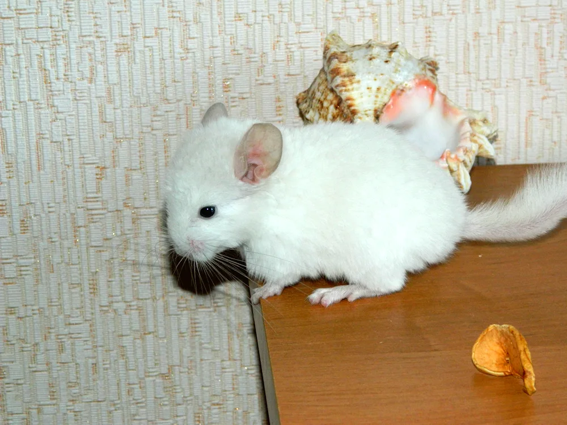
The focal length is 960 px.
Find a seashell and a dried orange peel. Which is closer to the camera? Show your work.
Seashell: at (397, 102), depth ≈ 48.9 cm
Dried orange peel: at (504, 355), depth ≈ 37.2 cm
Depths: 37.2 < 48.9
Closer: dried orange peel
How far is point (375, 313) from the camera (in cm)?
42.6
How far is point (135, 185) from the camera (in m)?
0.559
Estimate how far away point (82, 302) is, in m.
0.581
